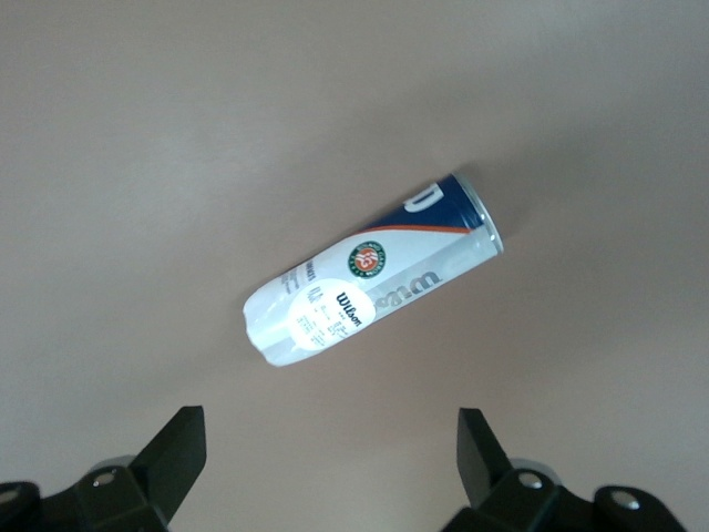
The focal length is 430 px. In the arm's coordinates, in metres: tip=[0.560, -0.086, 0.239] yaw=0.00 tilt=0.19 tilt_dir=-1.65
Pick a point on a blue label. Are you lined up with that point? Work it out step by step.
Blue label: pixel (441, 207)
Where the gripper would land: (347, 291)
Gap right in the image ≈ 0.071 m
Gap up in the image ≈ 0.060 m
Image right, in the arm's axes = (cos(yaw), sin(yaw)) = (cos(0.00), sin(0.00)) = (1.000, 0.000)
Image up, in the arm's axes = (-sin(yaw), cos(yaw)) = (0.000, 1.000)
Move = gap right × image right + gap up × image up = 0.071 × (1.000, 0.000) + 0.060 × (0.000, 1.000) = (0.071, 0.060) m
Target = tip + move = (0.560, -0.086) + (0.071, 0.060) = (0.631, -0.026) m
Length of the move = √(0.071² + 0.060²) = 0.093 m
Lined up (within 0.02 m)? 0.093 ≥ 0.02, so no
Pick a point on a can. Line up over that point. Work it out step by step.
Can: pixel (441, 233)
Where the gripper would land: (347, 291)
Gap right in the image ≈ 0.070 m
Gap up in the image ≈ 0.043 m
Image right, in the arm's axes = (cos(yaw), sin(yaw)) = (cos(0.00), sin(0.00)) = (1.000, 0.000)
Image up, in the arm's axes = (-sin(yaw), cos(yaw)) = (0.000, 1.000)
Move = gap right × image right + gap up × image up = 0.070 × (1.000, 0.000) + 0.043 × (0.000, 1.000) = (0.070, 0.043) m
Target = tip + move = (0.560, -0.086) + (0.070, 0.043) = (0.630, -0.043) m
Length of the move = √(0.070² + 0.043²) = 0.082 m
Lined up to begin with (within 0.02 m)? 0.082 ≥ 0.02, so no
